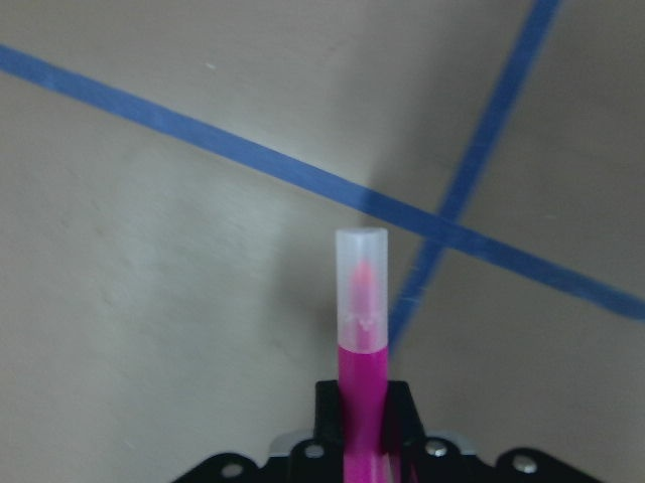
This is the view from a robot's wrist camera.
- pixel column 438, row 299 to pixel column 276, row 83 dist (inches): 4.6
- pixel column 436, row 324 → pixel column 448, row 237 length (inches): 1.6
- pixel column 438, row 299 range from camera (inches): 8.1
- pixel column 531, row 423 distance to camera (inches): 8.7
- straight-line distance pixel column 35, row 360 to pixel column 531, row 423 (inches): 9.3
- pixel column 436, row 324 z distance from camera (inches): 8.2
- depth reading for pixel column 276, row 83 (inches): 7.6
